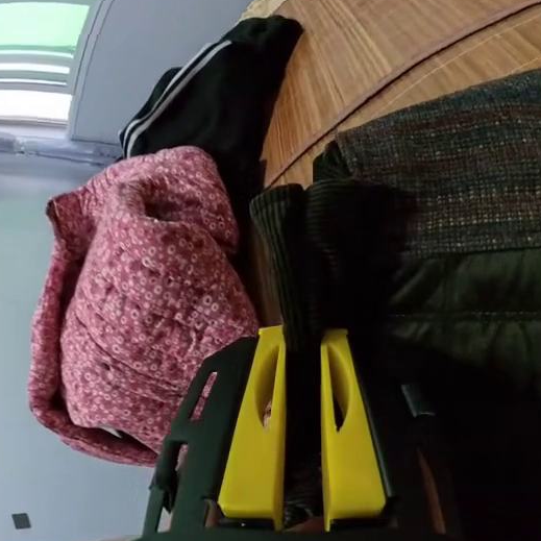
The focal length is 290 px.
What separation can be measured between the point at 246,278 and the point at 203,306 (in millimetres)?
146

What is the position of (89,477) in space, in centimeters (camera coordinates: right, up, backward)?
(-124.5, -122.6, -137.0)

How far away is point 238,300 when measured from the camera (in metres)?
0.43

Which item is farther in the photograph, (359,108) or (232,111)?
(232,111)

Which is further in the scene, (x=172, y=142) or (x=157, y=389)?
(x=172, y=142)

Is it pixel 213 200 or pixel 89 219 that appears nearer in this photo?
pixel 213 200

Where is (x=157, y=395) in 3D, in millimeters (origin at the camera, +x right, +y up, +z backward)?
(-192, -194, -433)

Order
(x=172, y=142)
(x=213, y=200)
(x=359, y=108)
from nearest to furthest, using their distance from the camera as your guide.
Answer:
(x=359, y=108), (x=213, y=200), (x=172, y=142)

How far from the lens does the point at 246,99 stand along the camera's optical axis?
1.787ft

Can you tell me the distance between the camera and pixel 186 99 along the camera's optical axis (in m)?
0.54

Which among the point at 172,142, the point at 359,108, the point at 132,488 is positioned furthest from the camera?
the point at 132,488

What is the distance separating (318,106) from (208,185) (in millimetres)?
219

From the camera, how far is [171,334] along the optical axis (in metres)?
0.41

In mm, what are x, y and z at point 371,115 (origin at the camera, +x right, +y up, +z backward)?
(129, 220, -368)

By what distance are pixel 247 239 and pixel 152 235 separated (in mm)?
220

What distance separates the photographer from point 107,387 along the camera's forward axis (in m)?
0.42

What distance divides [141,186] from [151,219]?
11.4 cm

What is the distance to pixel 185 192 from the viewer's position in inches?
18.08

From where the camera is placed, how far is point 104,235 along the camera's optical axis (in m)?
0.40

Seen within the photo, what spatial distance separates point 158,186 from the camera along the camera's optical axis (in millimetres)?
455

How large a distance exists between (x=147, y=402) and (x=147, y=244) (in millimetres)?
264

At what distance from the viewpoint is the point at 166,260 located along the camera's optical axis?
1.214 feet

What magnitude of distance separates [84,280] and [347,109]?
0.47m
